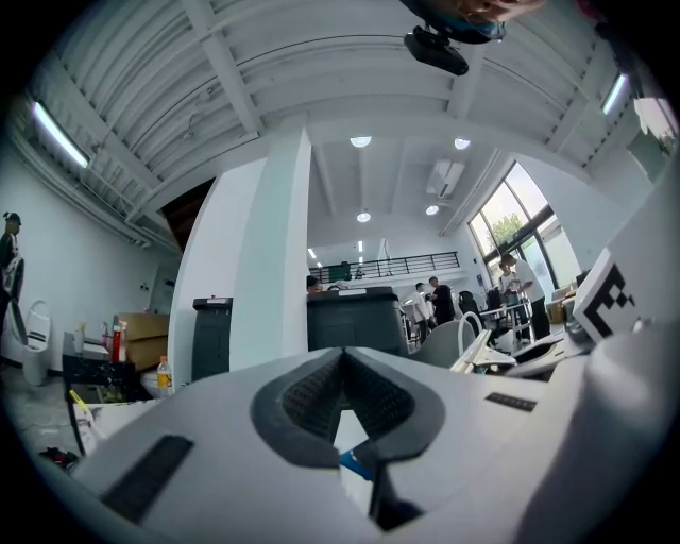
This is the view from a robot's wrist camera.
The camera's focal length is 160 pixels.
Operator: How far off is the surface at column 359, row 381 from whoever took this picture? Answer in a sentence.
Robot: It's about 0.09 m away.
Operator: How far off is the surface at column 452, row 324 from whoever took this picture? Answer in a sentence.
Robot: It's about 0.72 m away.
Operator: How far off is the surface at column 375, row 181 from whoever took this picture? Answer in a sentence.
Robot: It's about 4.89 m away.
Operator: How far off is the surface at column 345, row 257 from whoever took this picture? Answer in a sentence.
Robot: It's about 6.68 m away.
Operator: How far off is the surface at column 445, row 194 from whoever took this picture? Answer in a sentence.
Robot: It's about 5.21 m away.
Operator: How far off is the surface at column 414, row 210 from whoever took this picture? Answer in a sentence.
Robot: It's about 6.19 m away.
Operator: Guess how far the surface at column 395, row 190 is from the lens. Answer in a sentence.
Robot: It's roughly 5.27 m from the lens.
